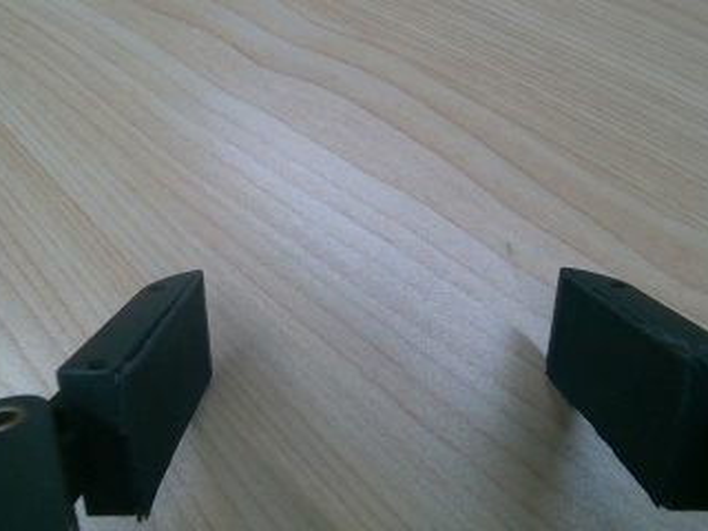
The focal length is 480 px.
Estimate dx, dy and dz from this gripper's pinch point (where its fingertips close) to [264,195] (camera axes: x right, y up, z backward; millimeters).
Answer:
(-28, 27, -12)

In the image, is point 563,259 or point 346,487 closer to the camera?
point 346,487

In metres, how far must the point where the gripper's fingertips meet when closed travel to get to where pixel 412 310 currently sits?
0.009

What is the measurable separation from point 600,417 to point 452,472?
0.030 meters

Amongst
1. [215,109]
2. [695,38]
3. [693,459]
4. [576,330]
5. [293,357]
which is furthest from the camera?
[695,38]

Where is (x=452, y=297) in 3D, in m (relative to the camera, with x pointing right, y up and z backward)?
(0.023, -0.007, -0.113)

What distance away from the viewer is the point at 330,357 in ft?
0.343

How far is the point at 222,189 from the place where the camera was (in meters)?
0.125

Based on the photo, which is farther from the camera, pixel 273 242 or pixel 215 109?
pixel 215 109

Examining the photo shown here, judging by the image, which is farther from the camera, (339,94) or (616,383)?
(339,94)

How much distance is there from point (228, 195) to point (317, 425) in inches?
2.48

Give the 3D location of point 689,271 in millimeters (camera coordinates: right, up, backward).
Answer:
(81, -1, -119)

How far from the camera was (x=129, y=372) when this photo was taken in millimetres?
61

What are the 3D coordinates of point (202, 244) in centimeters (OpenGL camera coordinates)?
(-3.7, 0.5, -11.7)

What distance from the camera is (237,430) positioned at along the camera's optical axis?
0.315 ft

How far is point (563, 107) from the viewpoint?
0.145 metres

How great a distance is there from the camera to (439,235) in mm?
121

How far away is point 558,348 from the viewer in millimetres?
94

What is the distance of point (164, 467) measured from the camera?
7.1cm

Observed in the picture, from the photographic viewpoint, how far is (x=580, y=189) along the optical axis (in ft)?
0.427

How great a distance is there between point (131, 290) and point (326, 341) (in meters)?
0.047

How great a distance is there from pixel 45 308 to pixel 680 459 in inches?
4.81

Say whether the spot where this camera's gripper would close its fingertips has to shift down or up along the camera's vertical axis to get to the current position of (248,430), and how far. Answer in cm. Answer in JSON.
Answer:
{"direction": "down", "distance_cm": 2.5}

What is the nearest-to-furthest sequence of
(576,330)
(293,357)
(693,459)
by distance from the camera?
(693,459)
(576,330)
(293,357)

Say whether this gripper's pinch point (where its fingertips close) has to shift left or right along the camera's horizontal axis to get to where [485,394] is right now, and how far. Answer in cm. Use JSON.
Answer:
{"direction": "right", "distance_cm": 2.3}

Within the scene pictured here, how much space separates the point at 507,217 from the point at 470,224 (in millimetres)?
10

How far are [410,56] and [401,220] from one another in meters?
0.064
